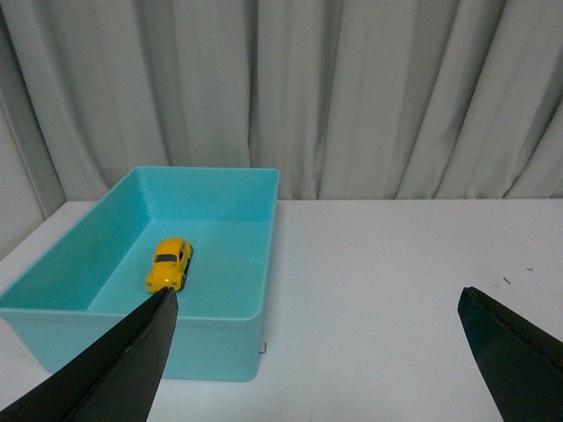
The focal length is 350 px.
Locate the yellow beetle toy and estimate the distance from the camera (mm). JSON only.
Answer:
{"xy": [170, 263], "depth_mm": 444}

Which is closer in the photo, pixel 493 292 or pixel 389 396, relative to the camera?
pixel 389 396

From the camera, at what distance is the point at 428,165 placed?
0.633 m

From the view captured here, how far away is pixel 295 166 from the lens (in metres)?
0.624

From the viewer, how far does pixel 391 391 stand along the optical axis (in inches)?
13.70

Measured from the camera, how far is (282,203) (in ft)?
2.263

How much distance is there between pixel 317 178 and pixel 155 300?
574mm

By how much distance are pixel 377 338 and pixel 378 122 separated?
347 millimetres

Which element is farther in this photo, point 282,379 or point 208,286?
point 208,286

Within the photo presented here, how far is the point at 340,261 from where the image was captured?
0.530m

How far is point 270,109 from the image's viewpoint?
56.6cm

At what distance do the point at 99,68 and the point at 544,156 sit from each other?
76.5cm

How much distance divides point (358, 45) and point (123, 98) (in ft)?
1.211

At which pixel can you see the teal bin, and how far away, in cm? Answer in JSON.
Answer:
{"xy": [230, 347], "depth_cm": 31.8}

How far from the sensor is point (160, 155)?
0.594 meters

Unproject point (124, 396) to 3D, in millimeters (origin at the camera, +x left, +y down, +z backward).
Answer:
(33, 39, -74)

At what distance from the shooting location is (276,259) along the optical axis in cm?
53.2

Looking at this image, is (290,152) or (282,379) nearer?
(282,379)

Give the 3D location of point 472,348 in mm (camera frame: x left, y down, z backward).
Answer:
(-52, 36, -95)
